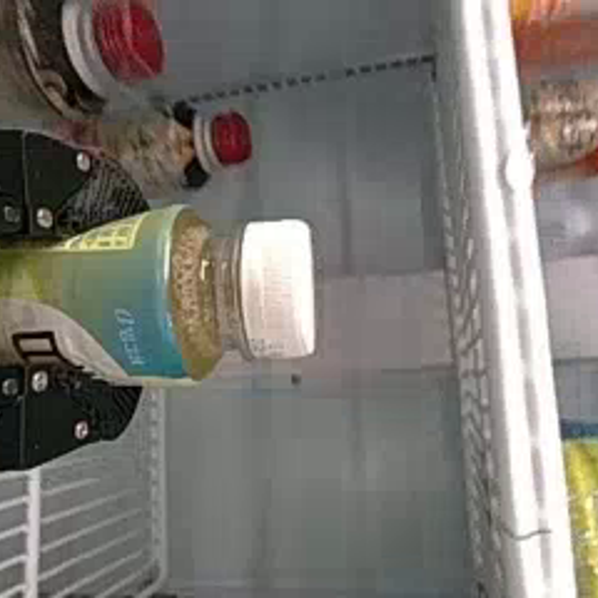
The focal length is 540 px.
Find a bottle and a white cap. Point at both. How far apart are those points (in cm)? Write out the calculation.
Bottle: at (130, 302), depth ≈ 14.0 cm
White cap: at (277, 242), depth ≈ 14.5 cm
Difference in the image plane ≈ 4.1 cm
Depth difference = 14.5 − 14.0 = 0.5 cm
Straight-line distance = √(difference in the image plane² + depth difference²) = √(4.1² + 0.5²) = 4.1 cm
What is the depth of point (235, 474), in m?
0.498
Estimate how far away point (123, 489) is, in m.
0.478
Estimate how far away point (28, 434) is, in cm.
13.4
